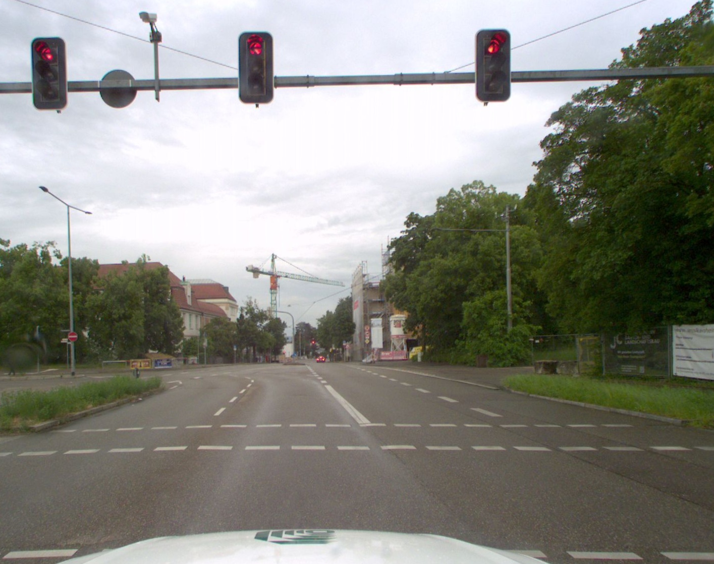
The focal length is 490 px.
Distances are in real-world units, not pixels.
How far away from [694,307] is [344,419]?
13173mm

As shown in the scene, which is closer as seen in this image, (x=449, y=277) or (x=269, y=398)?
(x=269, y=398)

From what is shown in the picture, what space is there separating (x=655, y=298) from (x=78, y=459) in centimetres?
1993

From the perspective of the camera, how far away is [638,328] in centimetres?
1908

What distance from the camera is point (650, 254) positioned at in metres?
19.1

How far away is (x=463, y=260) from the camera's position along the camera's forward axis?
4019 centimetres

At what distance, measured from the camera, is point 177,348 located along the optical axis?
202ft

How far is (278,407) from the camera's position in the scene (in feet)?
40.3

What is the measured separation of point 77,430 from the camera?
8816mm

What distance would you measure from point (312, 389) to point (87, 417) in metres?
8.37

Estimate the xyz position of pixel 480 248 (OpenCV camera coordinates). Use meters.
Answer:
(8.67, -2.20, 37.92)

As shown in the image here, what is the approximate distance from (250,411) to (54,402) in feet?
14.6

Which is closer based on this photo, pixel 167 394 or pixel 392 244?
pixel 167 394

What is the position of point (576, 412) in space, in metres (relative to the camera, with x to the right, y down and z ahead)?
(5.10, 3.12, 12.19)

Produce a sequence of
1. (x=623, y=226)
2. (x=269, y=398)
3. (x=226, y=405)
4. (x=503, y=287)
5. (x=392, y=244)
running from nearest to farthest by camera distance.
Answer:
(x=226, y=405), (x=269, y=398), (x=623, y=226), (x=503, y=287), (x=392, y=244)

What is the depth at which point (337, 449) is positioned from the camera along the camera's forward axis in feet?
23.2

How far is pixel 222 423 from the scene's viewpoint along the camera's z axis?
9.44 m

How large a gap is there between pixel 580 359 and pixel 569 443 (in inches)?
728

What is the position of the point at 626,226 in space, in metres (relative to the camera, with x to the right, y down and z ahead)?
(9.46, -1.83, 19.56)

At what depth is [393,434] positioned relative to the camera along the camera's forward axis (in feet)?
27.6

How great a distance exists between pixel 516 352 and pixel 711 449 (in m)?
27.1

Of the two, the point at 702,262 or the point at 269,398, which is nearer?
the point at 269,398

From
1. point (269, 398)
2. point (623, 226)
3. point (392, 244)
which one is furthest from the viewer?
point (392, 244)
